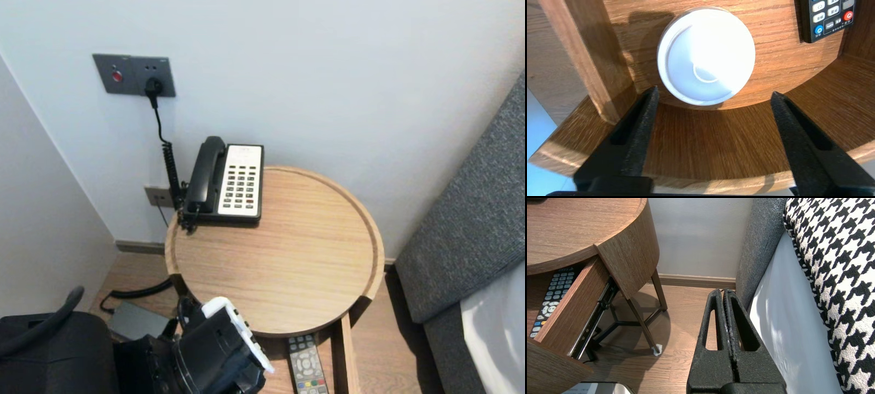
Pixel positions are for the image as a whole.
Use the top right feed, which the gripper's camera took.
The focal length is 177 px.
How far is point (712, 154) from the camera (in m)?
0.17
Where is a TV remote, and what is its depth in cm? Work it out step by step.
Location: (826, 19)
Opposite edges: (801, 21), (853, 21)
Apparent size = 853 - 801 = 52 px
Real size ≈ 5.3 cm
Depth = focal length · real size / apparent size = 177 · 5.3 / 52 = 18.0 cm
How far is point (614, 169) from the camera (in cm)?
6.4
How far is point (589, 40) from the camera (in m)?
0.13
